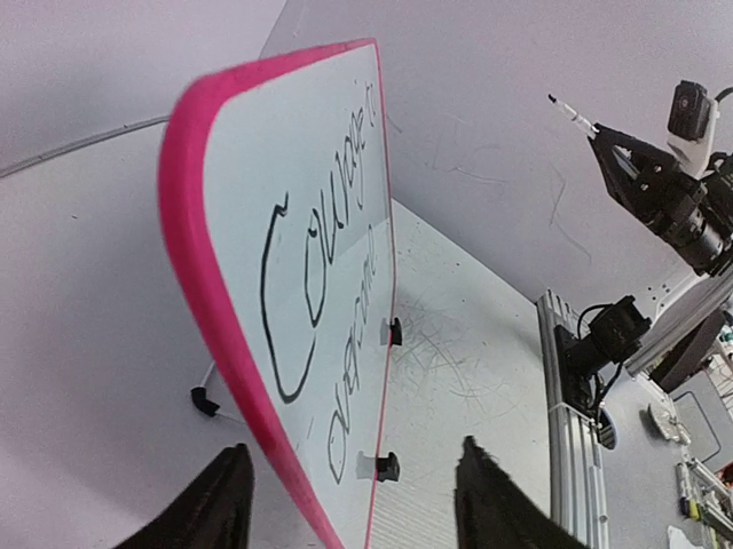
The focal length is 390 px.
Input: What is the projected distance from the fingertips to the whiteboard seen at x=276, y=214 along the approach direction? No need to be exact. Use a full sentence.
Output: Projected onto the approach axis, the distance from the fingertips to the whiteboard seen at x=276, y=214 comes to 26 mm.
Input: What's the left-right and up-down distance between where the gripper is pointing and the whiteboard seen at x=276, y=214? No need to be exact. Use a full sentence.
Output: The alignment correction needed for the whiteboard seen at x=276, y=214 in the gripper's frame is 20 mm to the left and 59 mm up.
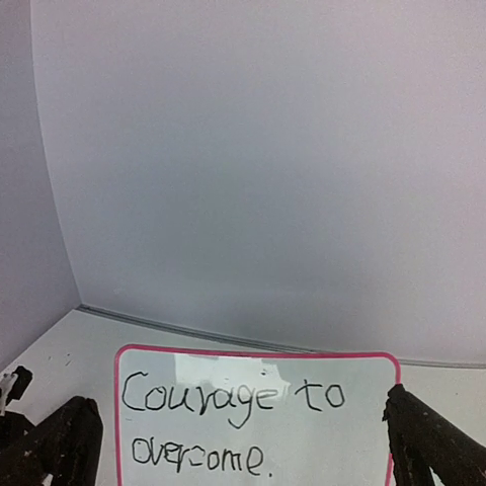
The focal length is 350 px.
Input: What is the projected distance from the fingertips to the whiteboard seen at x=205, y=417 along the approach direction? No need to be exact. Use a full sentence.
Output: Projected onto the approach axis, the distance from the fingertips to the whiteboard seen at x=205, y=417 comes to 182 mm.
